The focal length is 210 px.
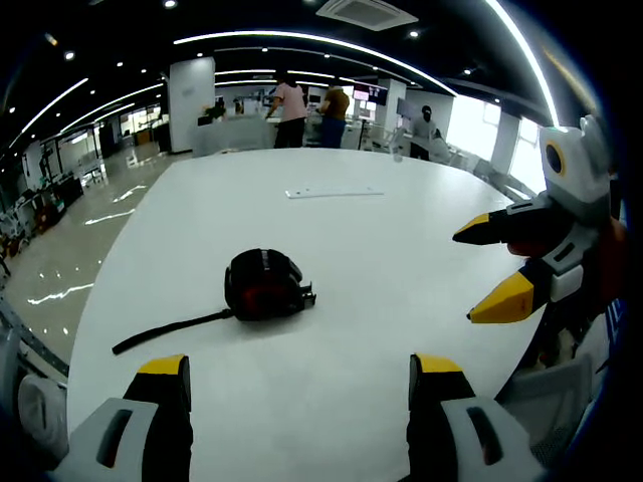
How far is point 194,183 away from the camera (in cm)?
58.3

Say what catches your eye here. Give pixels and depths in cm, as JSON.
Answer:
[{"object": "end hook", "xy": [306, 297], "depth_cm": 27.1}]

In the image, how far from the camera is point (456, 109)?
3.569 metres

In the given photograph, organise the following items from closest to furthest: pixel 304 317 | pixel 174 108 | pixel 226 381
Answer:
pixel 226 381, pixel 304 317, pixel 174 108

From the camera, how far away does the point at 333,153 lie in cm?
98.6

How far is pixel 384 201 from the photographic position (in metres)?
0.559

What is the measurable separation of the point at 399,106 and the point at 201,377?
15.179 feet

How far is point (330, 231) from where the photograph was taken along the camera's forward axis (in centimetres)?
41.3

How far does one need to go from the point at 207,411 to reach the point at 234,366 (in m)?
0.063

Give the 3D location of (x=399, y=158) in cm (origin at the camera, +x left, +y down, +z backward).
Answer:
(-50.5, -54.2, -103.3)

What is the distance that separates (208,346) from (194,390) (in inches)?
2.26

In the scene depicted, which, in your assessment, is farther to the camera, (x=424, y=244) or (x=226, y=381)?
(x=424, y=244)

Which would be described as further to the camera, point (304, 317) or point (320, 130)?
point (320, 130)

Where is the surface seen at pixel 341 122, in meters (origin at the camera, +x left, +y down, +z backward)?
(-0.444, -1.856, -2.548)

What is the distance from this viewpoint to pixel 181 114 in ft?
12.416

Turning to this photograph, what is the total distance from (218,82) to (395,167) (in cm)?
635.4

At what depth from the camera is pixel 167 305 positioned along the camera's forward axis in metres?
0.247

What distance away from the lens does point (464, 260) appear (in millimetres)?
382
